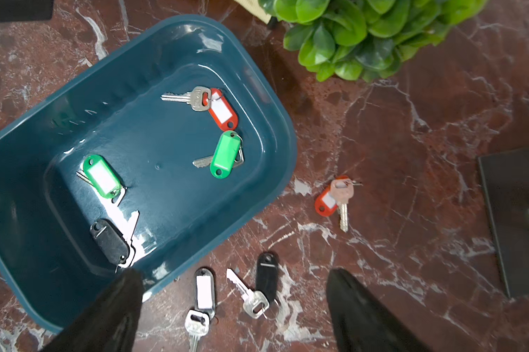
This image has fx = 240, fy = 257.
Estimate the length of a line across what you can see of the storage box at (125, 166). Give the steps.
Physical span: about 16.6 cm
Edges: (67, 83), (194, 264)
Apparent span = sqrt((194 - 67)^2 + (264 - 83)^2) = 221 px
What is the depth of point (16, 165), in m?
0.211
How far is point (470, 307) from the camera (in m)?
0.253
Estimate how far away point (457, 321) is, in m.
0.251
